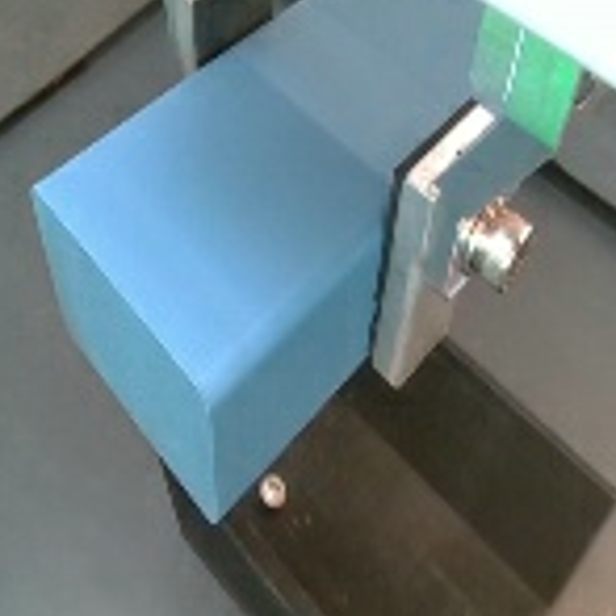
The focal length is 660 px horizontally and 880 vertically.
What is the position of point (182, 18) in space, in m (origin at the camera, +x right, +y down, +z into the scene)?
(-0.029, -0.049, 0.152)

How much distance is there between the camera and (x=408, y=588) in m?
0.241

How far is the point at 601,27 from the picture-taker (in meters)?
0.068

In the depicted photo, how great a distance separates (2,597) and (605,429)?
0.252m

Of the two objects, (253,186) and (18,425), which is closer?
(253,186)

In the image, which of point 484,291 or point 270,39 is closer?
point 270,39

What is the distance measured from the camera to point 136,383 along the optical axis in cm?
13.0

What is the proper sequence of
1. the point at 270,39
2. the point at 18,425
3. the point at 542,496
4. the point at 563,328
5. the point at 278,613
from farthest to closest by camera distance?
1. the point at 563,328
2. the point at 18,425
3. the point at 542,496
4. the point at 278,613
5. the point at 270,39

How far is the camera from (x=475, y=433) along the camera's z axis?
0.822ft

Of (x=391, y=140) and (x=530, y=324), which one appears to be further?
(x=530, y=324)

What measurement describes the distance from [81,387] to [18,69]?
0.156 meters

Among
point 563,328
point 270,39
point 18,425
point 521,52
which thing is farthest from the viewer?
point 563,328

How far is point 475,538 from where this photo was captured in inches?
9.88

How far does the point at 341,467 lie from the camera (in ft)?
0.867

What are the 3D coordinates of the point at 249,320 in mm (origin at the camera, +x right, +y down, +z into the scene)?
(-10, 2, 114)

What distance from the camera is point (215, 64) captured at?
152 mm

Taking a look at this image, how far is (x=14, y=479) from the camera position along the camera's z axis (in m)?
0.267

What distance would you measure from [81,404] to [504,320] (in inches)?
7.61

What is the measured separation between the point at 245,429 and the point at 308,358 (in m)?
0.016

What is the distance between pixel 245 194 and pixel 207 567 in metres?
0.154

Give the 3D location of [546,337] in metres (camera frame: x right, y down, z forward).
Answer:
(0.108, 0.010, 0.303)

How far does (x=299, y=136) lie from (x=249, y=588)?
0.125m

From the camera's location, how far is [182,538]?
0.841 feet
